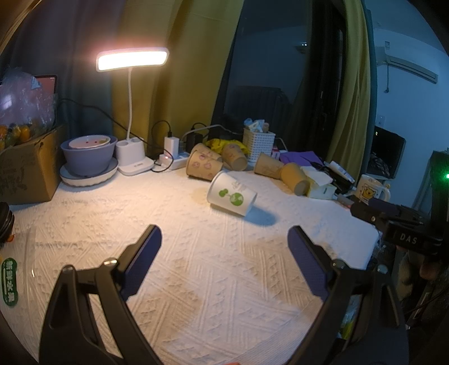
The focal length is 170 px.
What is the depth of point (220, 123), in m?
0.66
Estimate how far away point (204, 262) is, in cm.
22.1
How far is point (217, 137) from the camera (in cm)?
65.3
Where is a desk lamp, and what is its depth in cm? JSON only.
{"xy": [130, 150], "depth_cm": 42.3}
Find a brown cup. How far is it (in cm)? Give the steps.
Pixel: (201, 166)
Opposite edges: (198, 177), (208, 156)
Apparent span = sqrt((208 - 198)**2 + (177 - 156)**2) = 23 px
Physical span ~ 5.9 cm
Distance = focal length * physical span / apparent span = 170 * 5.9 / 23 = 43.6 cm
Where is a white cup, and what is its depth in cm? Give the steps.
Pixel: (226, 193)
Opposite edges: (210, 183), (251, 207)
Apparent span = sqrt((251 - 210)**2 + (207 - 183)**2) = 48 px
Physical span ~ 8.7 cm
Distance = focal length * physical span / apparent span = 170 * 8.7 / 48 = 30.8 cm
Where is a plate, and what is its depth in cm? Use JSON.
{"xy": [102, 178], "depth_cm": 33.2}
